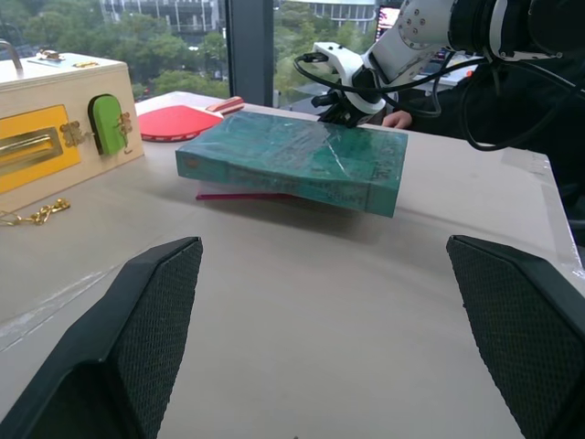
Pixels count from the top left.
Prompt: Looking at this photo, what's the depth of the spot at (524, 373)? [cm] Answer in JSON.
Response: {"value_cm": 6.9}

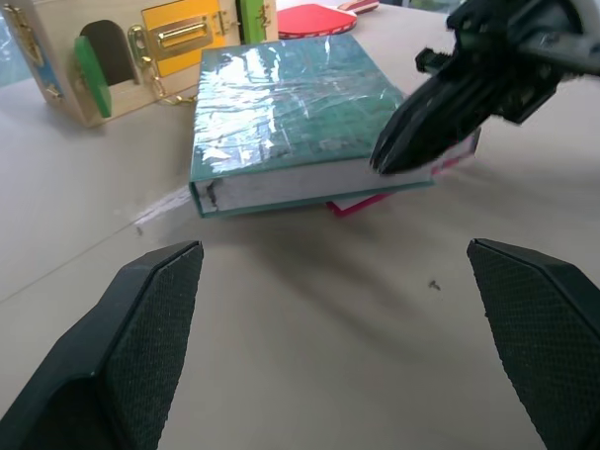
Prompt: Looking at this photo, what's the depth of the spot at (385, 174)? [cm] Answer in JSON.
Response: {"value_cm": 21.1}

